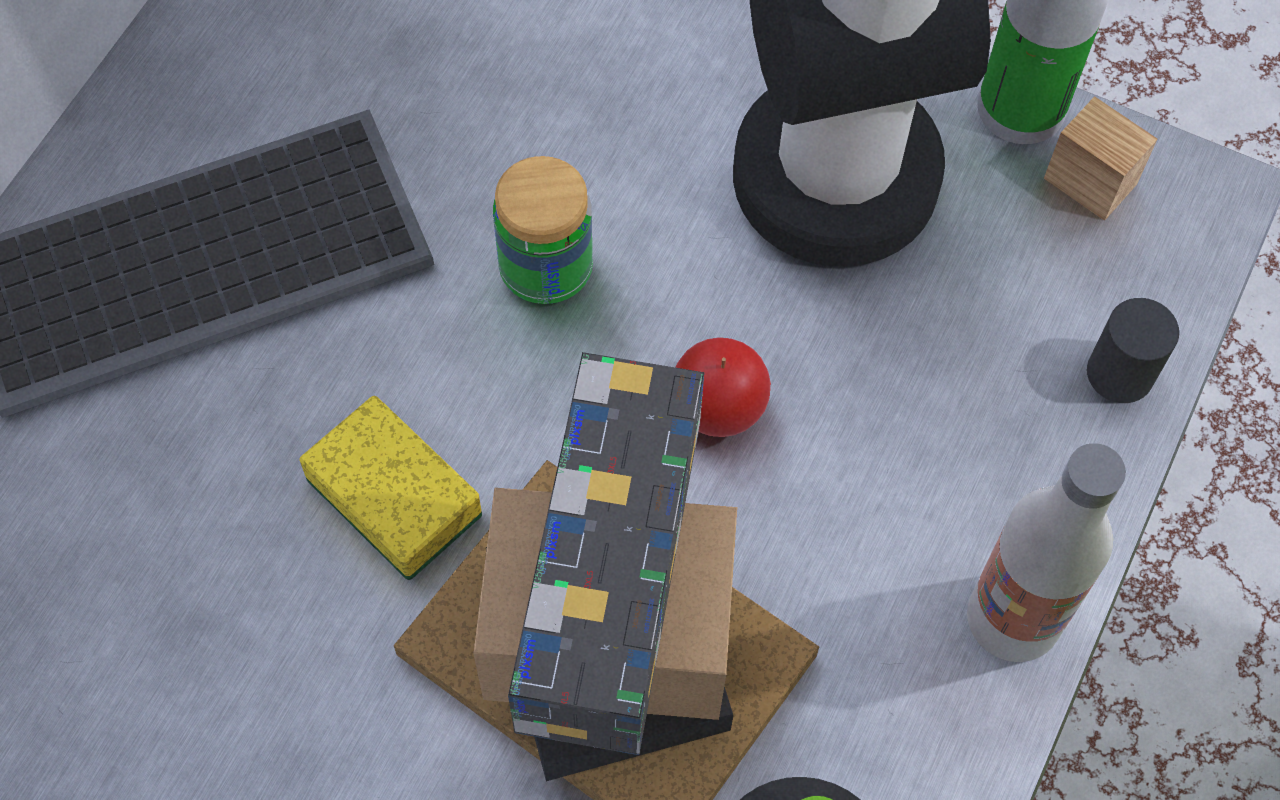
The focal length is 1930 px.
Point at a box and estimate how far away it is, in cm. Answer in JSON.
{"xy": [607, 555], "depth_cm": 100.4}
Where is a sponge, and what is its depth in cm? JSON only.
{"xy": [391, 487], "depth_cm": 121.1}
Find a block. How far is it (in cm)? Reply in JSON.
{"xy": [1099, 158], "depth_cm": 129.4}
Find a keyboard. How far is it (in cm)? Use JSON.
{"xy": [200, 259], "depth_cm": 130.0}
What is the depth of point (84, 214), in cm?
131.5
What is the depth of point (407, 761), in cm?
117.1
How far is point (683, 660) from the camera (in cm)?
105.2
